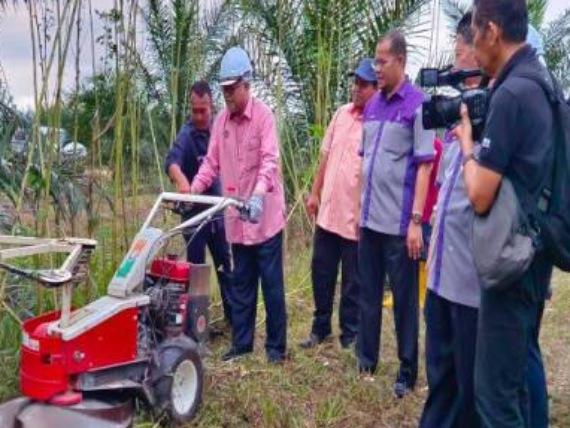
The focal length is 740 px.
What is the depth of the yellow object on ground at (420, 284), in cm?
431.6
